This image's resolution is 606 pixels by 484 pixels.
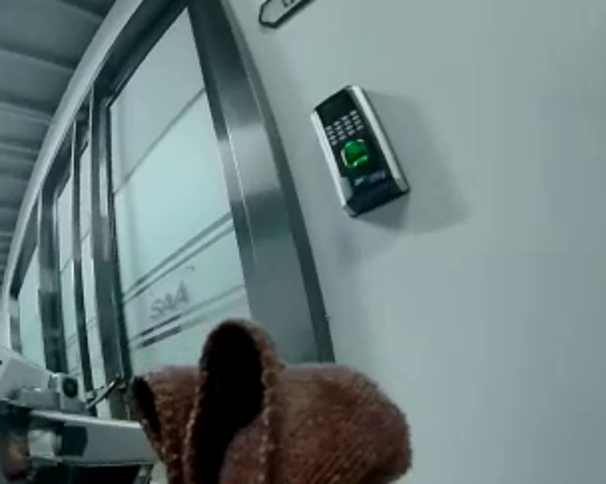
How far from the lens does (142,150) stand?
1.03 m

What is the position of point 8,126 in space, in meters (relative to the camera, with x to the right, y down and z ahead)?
(-2.584, -1.335, 2.100)

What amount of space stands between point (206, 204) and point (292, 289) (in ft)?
1.35

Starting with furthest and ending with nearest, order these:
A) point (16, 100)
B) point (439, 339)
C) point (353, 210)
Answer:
point (16, 100), point (353, 210), point (439, 339)

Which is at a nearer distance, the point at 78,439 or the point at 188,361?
the point at 78,439

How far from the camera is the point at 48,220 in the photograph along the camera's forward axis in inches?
68.13

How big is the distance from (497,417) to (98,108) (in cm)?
177.9

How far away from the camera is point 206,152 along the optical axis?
78.6 cm

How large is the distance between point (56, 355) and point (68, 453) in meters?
1.93

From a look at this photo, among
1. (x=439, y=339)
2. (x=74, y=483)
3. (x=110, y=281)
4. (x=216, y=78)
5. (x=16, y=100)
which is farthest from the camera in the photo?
(x=16, y=100)

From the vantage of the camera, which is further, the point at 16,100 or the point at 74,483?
the point at 16,100

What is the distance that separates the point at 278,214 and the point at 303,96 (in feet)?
0.76

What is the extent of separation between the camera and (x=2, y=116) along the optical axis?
6.543 feet

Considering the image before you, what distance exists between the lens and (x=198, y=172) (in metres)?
0.79

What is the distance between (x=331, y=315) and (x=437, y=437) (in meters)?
0.21

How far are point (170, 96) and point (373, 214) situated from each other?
2.866ft

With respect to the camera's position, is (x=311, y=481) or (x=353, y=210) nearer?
(x=311, y=481)

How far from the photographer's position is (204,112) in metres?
0.82

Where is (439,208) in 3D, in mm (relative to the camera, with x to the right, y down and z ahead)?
(167, -47, 383)

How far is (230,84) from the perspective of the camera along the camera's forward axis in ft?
2.07

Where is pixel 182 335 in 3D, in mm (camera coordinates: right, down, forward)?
(-317, 237, 725)

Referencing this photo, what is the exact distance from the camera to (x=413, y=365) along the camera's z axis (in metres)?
0.35

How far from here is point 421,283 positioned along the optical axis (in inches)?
14.66
